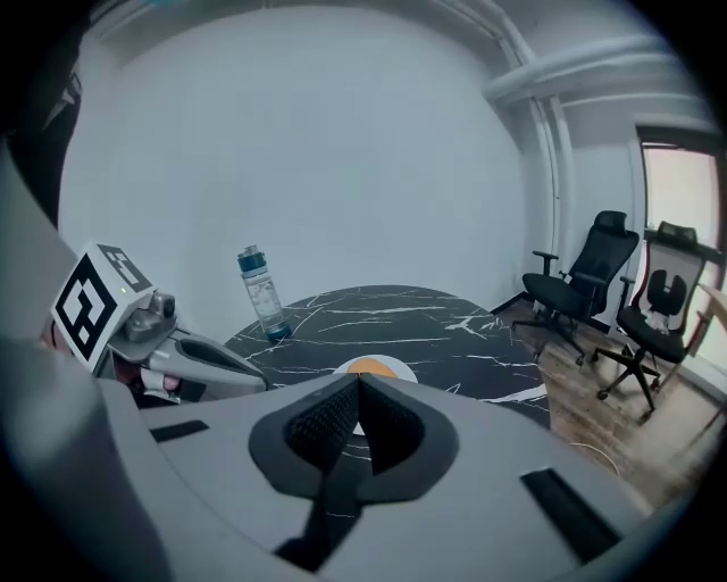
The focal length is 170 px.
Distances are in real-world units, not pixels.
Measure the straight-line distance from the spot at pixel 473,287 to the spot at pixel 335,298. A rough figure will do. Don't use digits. One thousand eighty-seven millimetres
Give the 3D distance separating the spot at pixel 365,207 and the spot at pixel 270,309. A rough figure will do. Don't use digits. Six hundred twenty-two millimetres
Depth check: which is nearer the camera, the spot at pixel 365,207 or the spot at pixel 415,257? The spot at pixel 365,207
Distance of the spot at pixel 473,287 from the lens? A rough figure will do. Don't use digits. One thousand one hundred eighty-eight millimetres
